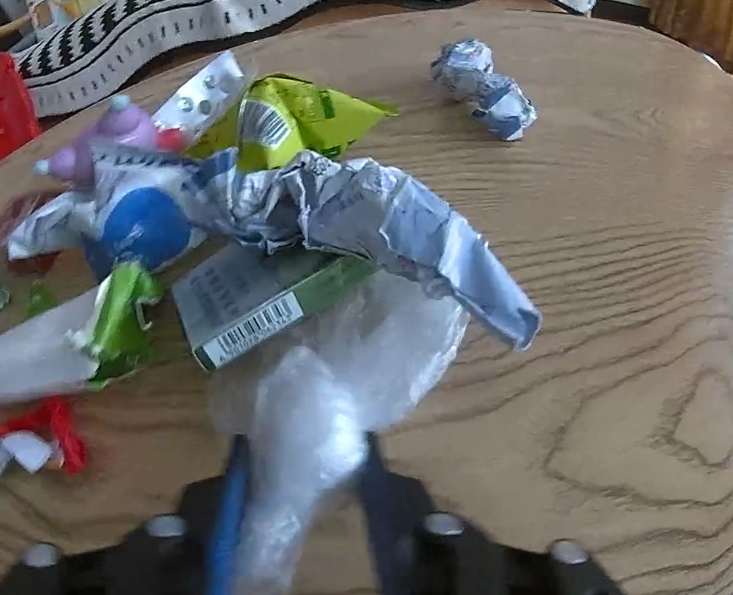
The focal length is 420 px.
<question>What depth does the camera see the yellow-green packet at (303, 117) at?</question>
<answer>Looks like 6.6 inches.</answer>
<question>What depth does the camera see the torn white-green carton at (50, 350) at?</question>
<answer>Looks like 4.8 inches.</answer>
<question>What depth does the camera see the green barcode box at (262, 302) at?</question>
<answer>Looks like 5.2 inches.</answer>
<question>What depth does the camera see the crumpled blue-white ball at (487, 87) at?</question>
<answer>Looks like 7.6 inches.</answer>
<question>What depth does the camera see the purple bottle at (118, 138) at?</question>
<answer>Looks like 6.3 inches.</answer>
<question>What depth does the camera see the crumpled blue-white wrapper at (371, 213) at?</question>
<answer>Looks like 4.7 inches.</answer>
